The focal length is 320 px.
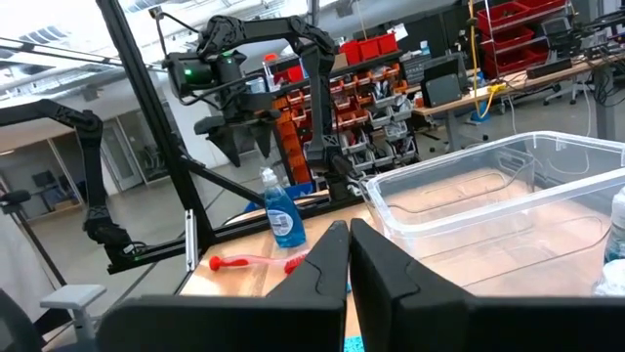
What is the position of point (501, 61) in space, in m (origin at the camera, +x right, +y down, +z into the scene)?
(2.266, -1.402, 3.774)

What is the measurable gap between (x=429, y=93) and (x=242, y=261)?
1968 millimetres

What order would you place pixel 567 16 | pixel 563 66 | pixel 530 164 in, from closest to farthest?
pixel 530 164 → pixel 563 66 → pixel 567 16

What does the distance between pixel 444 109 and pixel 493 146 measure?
187.7 cm

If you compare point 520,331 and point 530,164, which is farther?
point 530,164

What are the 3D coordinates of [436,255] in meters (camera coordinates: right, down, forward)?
(0.113, 0.073, 0.292)

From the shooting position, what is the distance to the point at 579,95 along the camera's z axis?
147.33 inches

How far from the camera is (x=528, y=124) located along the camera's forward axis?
11.174 feet

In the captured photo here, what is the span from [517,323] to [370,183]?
40.1 cm

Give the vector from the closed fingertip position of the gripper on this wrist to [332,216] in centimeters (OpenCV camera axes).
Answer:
(3.4, 7.5, 64.5)

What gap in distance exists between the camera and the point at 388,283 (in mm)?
64

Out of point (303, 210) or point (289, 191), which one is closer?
point (303, 210)

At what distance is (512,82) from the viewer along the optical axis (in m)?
2.153

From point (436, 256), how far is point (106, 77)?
18.321ft

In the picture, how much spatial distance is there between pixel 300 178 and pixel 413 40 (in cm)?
255.6

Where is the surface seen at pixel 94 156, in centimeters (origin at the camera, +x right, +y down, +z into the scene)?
(-55.5, -5.1, 79.0)

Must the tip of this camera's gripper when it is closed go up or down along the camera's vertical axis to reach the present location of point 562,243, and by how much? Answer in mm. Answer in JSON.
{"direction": "down", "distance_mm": 44}

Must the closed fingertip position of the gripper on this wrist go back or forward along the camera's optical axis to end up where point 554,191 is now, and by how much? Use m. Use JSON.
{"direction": "forward", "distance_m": 0.159}

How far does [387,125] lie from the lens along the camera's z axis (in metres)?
2.237

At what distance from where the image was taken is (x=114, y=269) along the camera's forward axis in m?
0.822

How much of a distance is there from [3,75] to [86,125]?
4.973 m

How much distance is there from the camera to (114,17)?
2.179ft

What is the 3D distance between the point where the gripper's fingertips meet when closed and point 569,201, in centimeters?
27.1

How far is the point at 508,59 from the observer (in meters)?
3.771

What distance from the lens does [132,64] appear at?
68.7 cm

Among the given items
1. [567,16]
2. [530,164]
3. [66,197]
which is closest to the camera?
[530,164]
